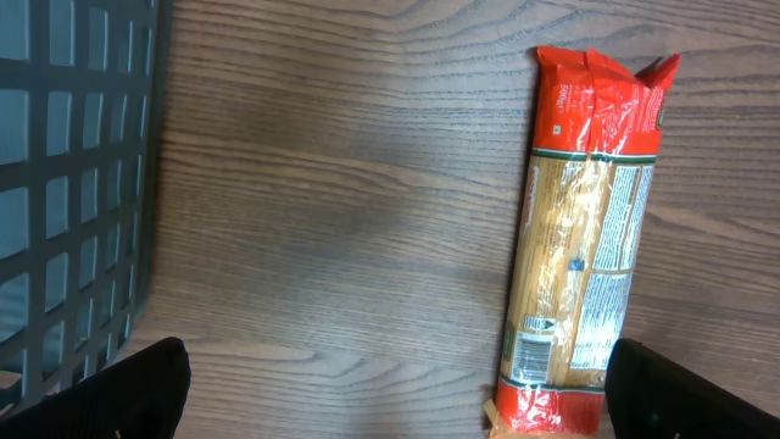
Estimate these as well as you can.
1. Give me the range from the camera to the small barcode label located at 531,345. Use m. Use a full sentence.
The estimated depth of the small barcode label located at 531,345 from the camera is 0.30 meters.
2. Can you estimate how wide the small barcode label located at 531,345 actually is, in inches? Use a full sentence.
The width across the small barcode label located at 531,345 works out to 1 inch.
